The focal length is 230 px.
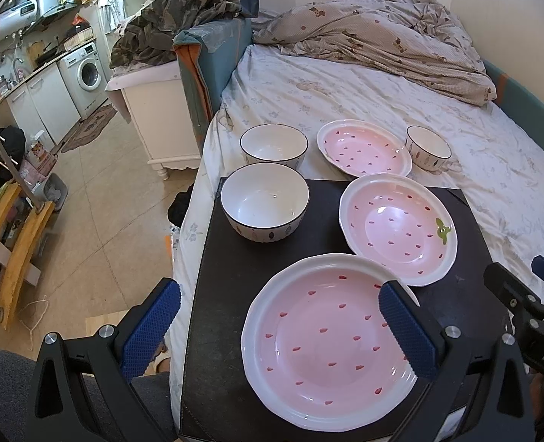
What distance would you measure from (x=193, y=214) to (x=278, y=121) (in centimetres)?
29.2

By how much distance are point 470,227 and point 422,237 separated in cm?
13.9

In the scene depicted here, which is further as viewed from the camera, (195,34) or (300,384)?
(195,34)

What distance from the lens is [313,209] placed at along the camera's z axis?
351mm

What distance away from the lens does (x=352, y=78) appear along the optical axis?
27.62 inches

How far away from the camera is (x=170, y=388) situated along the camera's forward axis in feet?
0.656

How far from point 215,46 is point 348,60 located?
0.698 m

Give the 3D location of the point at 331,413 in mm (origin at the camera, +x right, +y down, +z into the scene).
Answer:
(56, 192, 168)

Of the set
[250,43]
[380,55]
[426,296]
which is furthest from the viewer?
[250,43]

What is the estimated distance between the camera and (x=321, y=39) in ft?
2.793

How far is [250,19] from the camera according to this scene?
88.3 centimetres

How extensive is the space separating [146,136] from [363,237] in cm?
91.5

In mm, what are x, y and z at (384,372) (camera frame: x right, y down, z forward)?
(118, 163, 191)

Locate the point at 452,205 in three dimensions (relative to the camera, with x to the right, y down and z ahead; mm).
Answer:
(344, -28, 349)

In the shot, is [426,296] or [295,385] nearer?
[295,385]

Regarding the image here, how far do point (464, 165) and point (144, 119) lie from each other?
1044 mm

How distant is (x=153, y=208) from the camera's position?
0.964m

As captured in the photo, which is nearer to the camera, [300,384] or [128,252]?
[300,384]

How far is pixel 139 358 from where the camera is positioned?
64mm

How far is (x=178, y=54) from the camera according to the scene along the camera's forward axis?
0.373m

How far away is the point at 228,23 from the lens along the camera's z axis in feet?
1.627

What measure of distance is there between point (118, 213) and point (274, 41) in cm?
116.9

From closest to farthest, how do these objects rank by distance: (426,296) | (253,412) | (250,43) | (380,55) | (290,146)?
(253,412), (426,296), (290,146), (380,55), (250,43)
